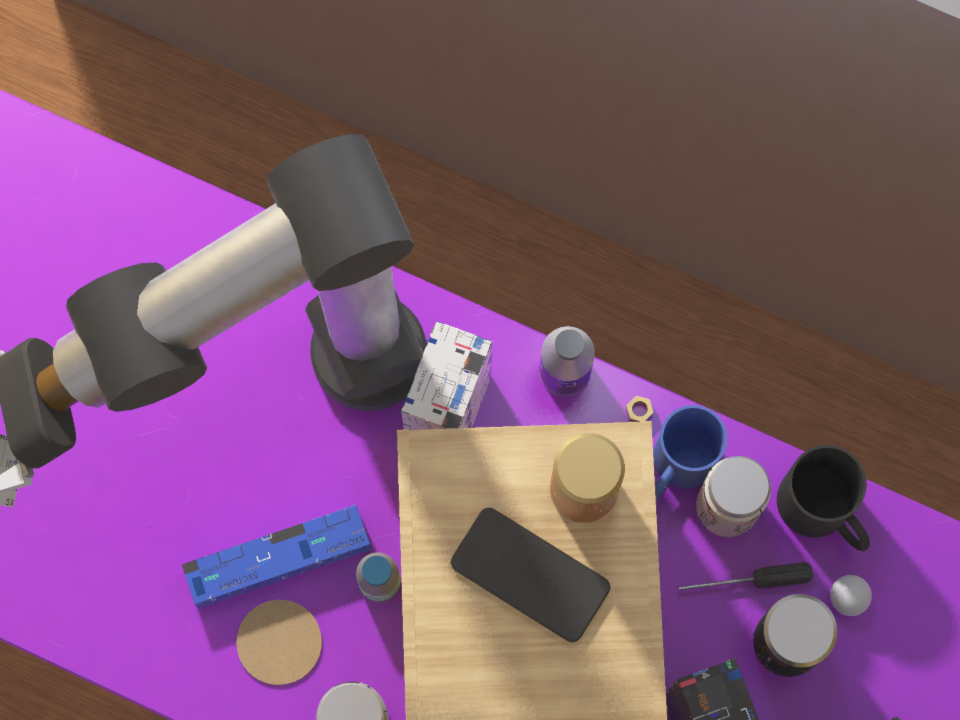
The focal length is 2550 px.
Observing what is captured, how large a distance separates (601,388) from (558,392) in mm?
51

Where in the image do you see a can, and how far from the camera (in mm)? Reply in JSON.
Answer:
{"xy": [586, 477], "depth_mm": 2343}

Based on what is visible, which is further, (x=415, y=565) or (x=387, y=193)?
(x=415, y=565)

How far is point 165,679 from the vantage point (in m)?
2.662

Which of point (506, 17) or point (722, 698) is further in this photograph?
point (506, 17)

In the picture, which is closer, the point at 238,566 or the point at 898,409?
the point at 238,566

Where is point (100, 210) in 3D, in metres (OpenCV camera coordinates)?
(-0.413, -0.163, 2.772)

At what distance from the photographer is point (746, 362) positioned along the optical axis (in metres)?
3.532

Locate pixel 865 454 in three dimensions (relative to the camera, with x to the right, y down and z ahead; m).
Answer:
(0.531, 0.130, 3.504)

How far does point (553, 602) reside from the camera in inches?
95.77

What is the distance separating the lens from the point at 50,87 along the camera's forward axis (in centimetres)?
361.6

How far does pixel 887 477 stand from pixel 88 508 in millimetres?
1259

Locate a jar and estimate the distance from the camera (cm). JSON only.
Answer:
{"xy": [733, 496], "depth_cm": 257.1}

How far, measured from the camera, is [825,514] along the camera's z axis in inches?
106.19

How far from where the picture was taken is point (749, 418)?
3514 millimetres

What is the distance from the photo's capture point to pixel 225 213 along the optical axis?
2.772m

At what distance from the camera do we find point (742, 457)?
2.580 m

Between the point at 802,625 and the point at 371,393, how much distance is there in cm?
50.7

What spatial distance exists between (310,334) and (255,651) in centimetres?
34.6
